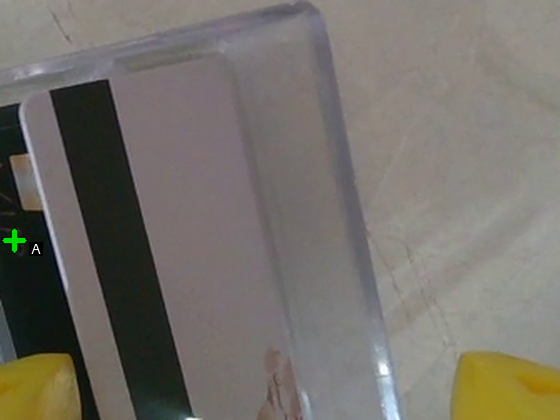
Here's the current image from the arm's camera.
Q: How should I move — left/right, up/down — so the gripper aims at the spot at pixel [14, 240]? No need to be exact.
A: 4 centimetres left / 1 centimetre up
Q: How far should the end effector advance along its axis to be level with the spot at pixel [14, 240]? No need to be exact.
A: approximately 3 centimetres
